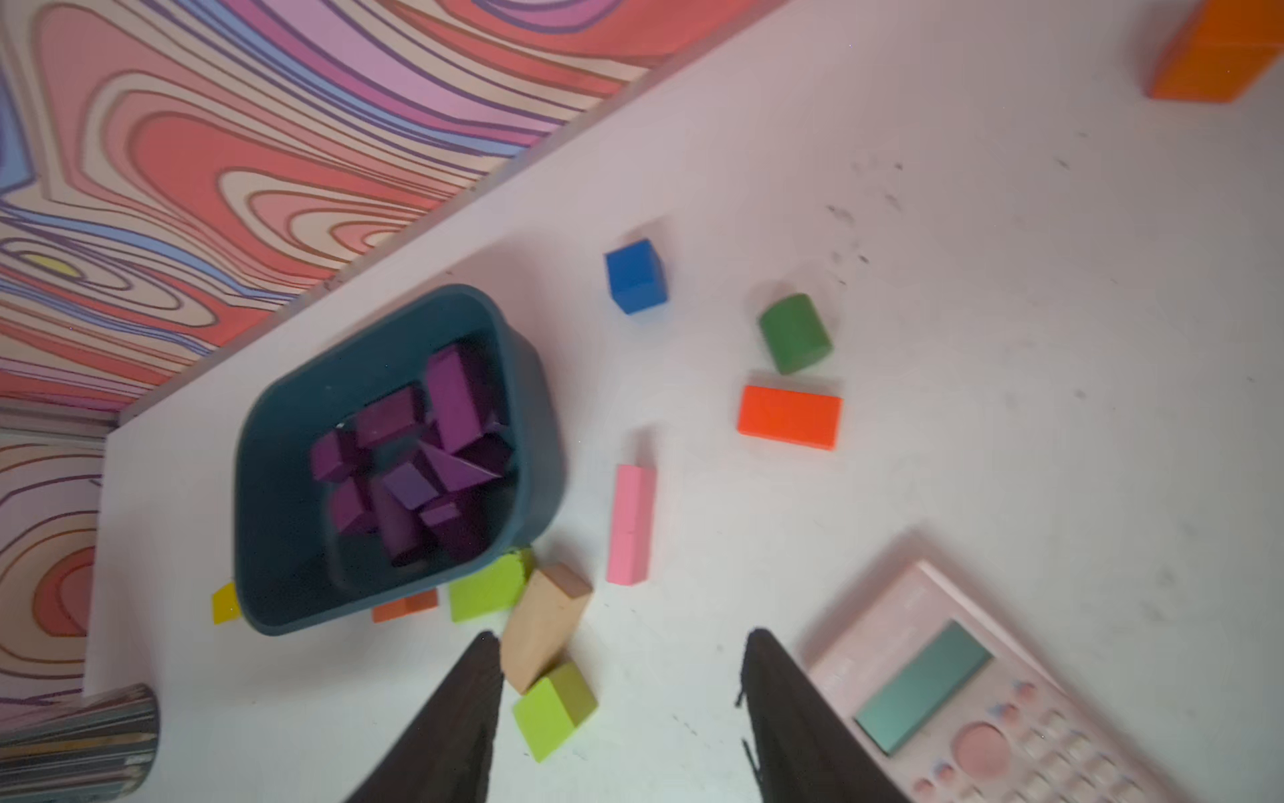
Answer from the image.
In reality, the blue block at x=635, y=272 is 3.4 cm wide.
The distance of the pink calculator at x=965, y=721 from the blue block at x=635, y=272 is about 25.9 cm.
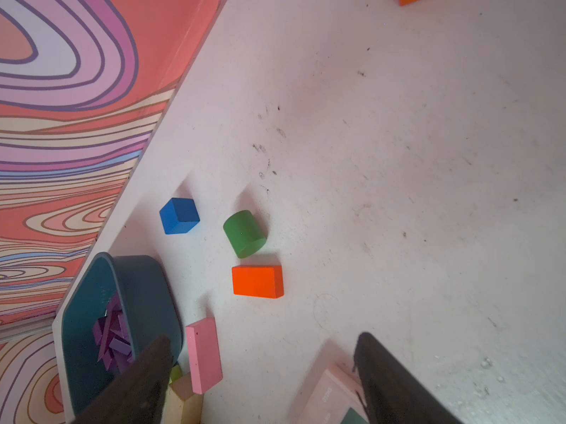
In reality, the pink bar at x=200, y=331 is 3.1 cm wide.
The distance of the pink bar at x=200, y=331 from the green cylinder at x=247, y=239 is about 11.7 cm.
